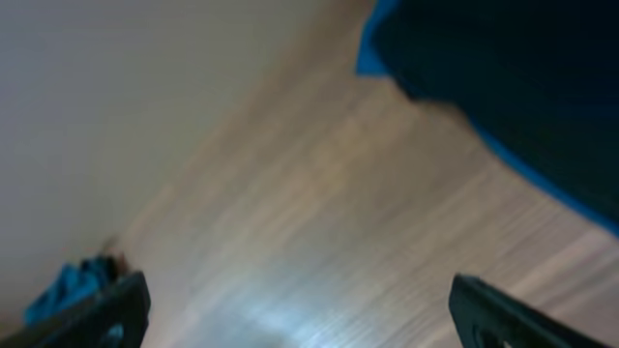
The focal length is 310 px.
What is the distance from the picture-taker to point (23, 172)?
2.034ft

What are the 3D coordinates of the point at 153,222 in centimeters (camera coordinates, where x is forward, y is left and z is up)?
(78.0, 38.3, -12.5)

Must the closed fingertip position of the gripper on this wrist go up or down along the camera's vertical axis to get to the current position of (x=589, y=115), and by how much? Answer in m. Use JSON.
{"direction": "up", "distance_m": 0.093}

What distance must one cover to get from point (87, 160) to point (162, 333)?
393 mm

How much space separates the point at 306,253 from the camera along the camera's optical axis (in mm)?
476

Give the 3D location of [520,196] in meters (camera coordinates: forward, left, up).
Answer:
(0.338, -0.232, -0.026)

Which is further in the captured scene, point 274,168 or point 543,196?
point 274,168

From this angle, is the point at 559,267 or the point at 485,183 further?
the point at 485,183

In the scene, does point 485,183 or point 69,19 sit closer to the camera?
point 485,183

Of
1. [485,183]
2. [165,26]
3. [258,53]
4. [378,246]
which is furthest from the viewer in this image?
[258,53]

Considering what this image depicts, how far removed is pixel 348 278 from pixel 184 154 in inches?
21.00

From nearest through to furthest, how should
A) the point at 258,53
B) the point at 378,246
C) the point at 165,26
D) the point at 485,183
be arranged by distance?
the point at 485,183
the point at 378,246
the point at 165,26
the point at 258,53

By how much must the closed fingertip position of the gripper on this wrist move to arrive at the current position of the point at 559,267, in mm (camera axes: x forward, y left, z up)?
(203, -243, -56)

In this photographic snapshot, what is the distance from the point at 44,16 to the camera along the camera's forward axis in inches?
18.87

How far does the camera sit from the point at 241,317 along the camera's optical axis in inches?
19.88

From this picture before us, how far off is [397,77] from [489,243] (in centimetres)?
26.8

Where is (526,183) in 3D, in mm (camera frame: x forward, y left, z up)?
(339, -240, -11)

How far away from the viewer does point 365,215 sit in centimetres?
44.1

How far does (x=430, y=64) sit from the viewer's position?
0.43 m

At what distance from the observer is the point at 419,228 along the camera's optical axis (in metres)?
0.39

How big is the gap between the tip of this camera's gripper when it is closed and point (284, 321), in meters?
0.41

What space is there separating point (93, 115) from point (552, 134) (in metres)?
0.74

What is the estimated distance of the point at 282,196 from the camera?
548mm

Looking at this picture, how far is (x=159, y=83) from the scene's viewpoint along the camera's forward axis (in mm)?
625

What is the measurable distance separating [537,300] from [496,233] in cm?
7.1

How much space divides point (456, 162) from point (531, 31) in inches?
7.28

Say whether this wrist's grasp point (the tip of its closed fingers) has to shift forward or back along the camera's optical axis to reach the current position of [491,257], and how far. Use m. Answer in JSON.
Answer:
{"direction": "forward", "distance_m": 0.238}
